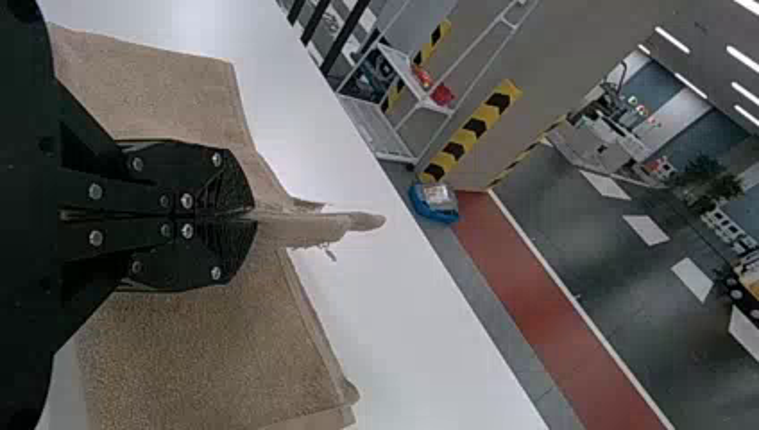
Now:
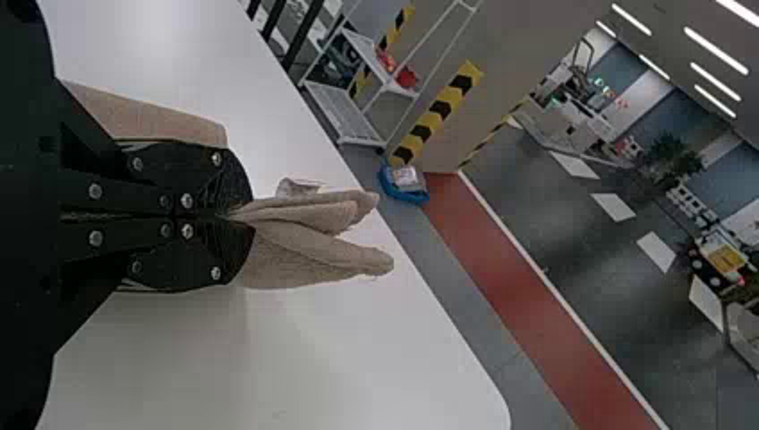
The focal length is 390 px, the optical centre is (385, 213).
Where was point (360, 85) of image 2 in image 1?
[393, 99]
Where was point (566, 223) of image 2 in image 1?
[597, 246]
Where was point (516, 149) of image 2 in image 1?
[547, 168]
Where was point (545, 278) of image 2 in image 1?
[577, 305]
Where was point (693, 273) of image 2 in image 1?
[732, 303]
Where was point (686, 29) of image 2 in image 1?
[729, 48]
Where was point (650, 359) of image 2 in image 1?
[689, 397]
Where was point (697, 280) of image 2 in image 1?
[736, 311]
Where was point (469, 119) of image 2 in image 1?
[504, 137]
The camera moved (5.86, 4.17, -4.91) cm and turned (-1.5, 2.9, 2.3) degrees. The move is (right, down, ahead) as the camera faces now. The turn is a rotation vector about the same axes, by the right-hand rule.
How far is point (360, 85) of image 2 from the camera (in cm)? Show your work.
Same point in image 1: (393, 99)
Lens distortion: small
With the camera's turn undone = (393, 99) rotated by (1.5, -2.9, -2.3) degrees = (368, 88)
Shift in x = 368 - 360 = 8 px, too small to triangulate
Depth by eye ≈ 268.0 cm
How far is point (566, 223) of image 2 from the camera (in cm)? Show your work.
Same point in image 1: (597, 246)
Lens distortion: small
With the camera's turn undone = (597, 246) rotated by (1.5, -2.9, -2.3) degrees = (573, 227)
Shift in x = 573 - 566 = 7 px, too small to triangulate
Depth by eye ≈ 414.9 cm
